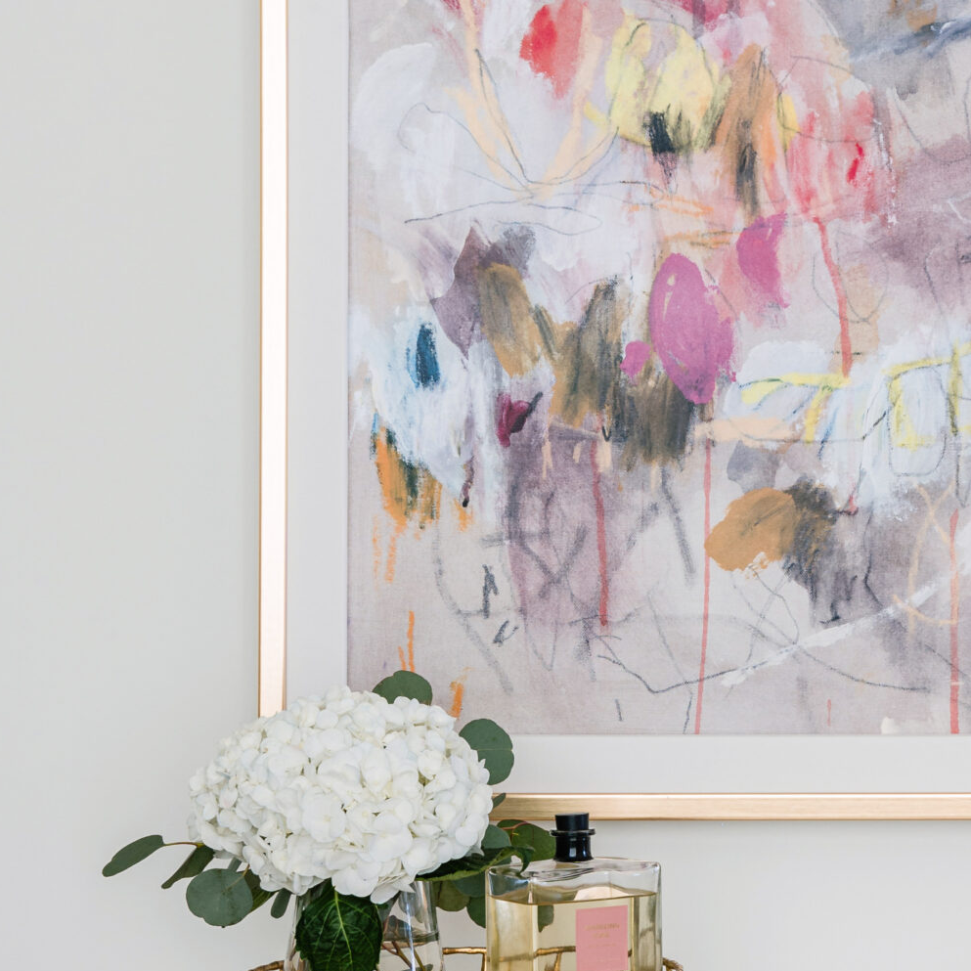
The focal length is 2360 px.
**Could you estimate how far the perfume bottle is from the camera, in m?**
Close to 1.1 meters.

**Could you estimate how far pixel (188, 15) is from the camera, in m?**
Close to 1.4 meters.

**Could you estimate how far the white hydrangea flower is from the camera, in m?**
Close to 1.1 meters.

